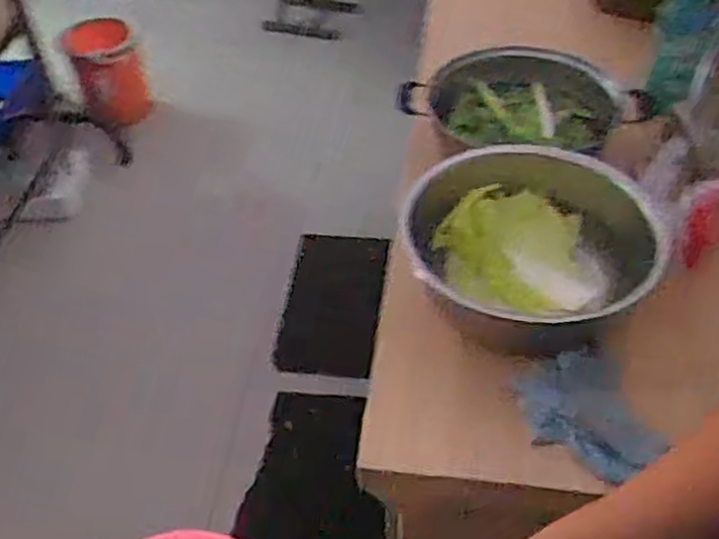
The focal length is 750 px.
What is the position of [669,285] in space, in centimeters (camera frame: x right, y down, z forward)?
(36.8, 1.9, 89.1)

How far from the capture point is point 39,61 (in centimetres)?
230.1

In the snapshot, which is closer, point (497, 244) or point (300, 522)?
point (300, 522)

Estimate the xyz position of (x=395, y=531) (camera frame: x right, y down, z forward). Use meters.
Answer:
(0.035, 0.253, 0.724)

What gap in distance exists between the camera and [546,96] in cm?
110.5

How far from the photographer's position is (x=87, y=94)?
7.802 ft

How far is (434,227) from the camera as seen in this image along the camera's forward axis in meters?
0.912

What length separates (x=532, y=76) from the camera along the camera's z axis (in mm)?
1115

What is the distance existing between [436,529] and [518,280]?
1.002ft

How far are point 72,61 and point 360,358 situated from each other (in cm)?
152.8

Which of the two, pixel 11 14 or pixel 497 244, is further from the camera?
pixel 11 14

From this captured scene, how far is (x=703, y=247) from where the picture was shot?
88.8 cm

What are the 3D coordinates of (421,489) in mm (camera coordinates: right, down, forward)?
(60, 214, 729)

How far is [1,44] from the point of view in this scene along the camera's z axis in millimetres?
2274

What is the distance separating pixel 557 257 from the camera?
89.1cm

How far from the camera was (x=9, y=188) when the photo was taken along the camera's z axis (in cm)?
218.4

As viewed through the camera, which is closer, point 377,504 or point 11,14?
point 377,504

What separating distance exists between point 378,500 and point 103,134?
177.0 cm

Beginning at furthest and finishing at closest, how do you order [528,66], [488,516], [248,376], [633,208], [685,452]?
1. [248,376]
2. [528,66]
3. [633,208]
4. [488,516]
5. [685,452]

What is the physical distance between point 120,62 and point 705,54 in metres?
1.854

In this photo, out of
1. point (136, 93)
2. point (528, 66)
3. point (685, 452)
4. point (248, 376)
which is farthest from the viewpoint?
point (136, 93)

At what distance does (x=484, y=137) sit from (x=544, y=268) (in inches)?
9.56

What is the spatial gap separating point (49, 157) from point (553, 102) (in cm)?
159.8
